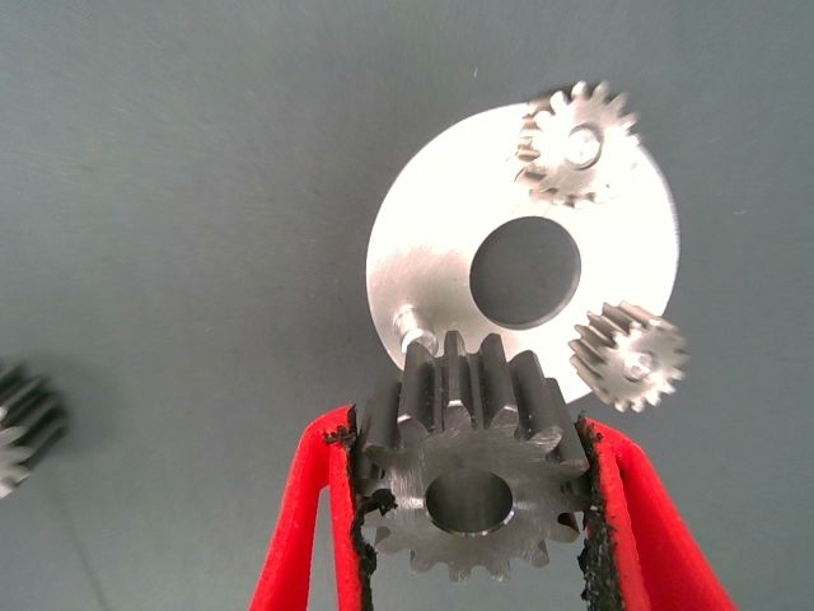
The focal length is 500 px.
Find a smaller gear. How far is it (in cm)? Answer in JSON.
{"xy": [473, 474], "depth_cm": 8.8}
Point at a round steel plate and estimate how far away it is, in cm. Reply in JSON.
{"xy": [427, 247], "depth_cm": 21.8}
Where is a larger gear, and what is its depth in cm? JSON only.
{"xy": [22, 427], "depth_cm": 21.0}
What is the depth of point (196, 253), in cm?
21.2
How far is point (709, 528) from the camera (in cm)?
30.2
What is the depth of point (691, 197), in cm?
22.7
